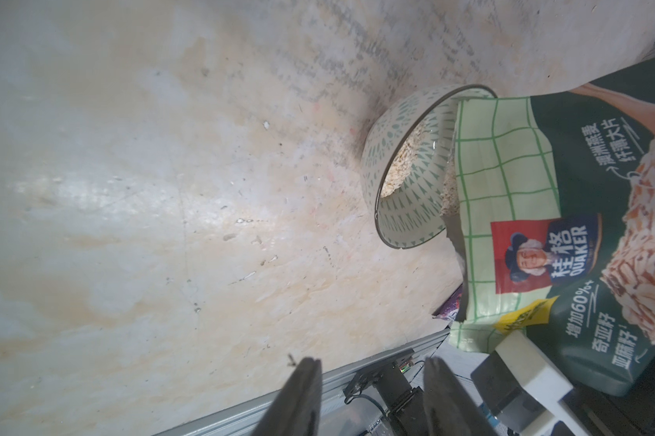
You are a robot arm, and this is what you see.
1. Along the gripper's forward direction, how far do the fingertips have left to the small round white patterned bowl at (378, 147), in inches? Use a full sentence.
Looking down the gripper's axis, the fingertips are behind the small round white patterned bowl at (378, 147) by 3.6 in.
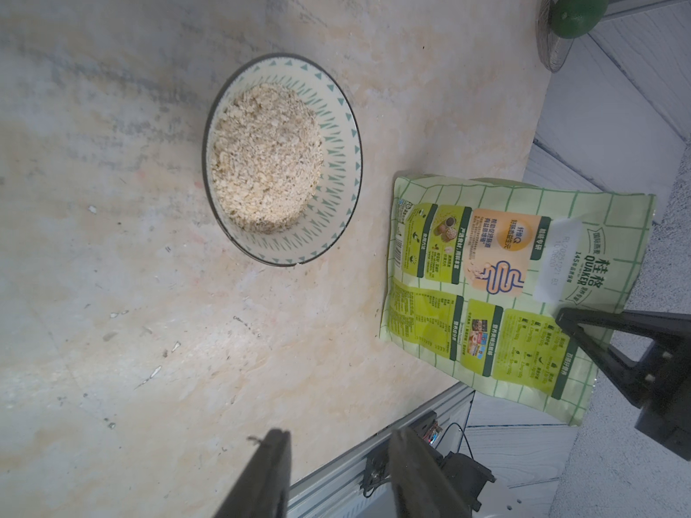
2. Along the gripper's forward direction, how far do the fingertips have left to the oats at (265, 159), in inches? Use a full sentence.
Looking down the gripper's axis, the fingertips are behind the oats at (265, 159) by 5.0 in.
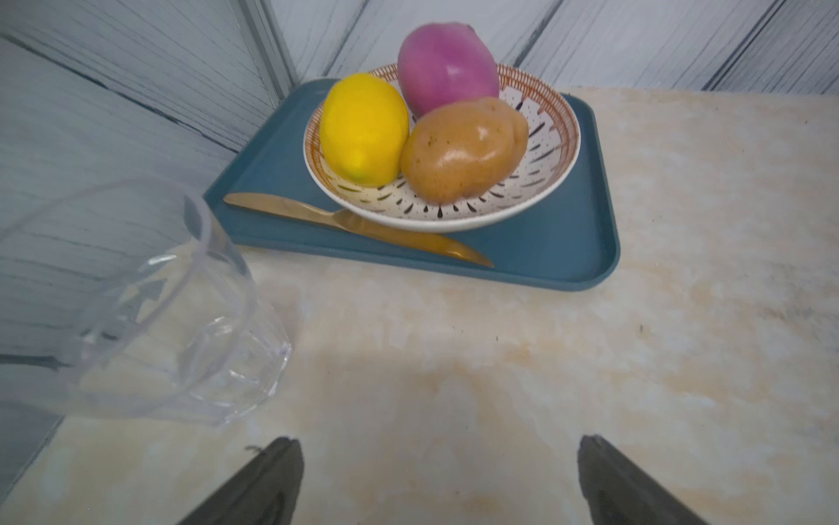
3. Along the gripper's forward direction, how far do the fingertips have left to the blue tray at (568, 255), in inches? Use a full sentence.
Looking down the gripper's axis, the fingertips are behind the blue tray at (568, 255) by 4.6 in.
